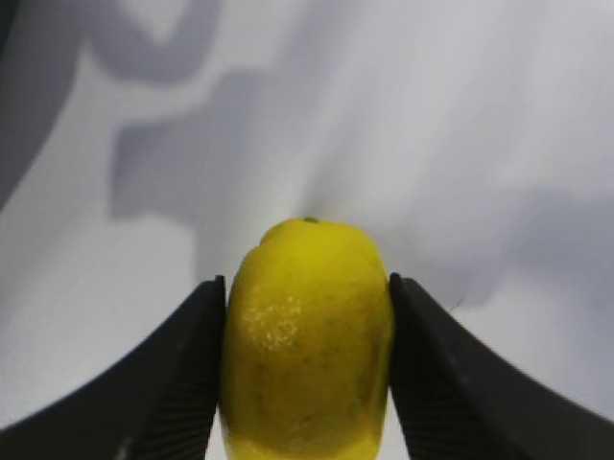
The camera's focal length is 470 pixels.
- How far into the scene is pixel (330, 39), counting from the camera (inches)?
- 6.2 in
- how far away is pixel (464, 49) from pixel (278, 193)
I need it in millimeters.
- 76 mm
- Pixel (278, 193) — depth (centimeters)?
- 15.3 cm
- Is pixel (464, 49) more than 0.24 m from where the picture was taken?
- Nope
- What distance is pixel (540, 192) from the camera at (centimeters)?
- 14.8 cm
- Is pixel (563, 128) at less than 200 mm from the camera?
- Yep
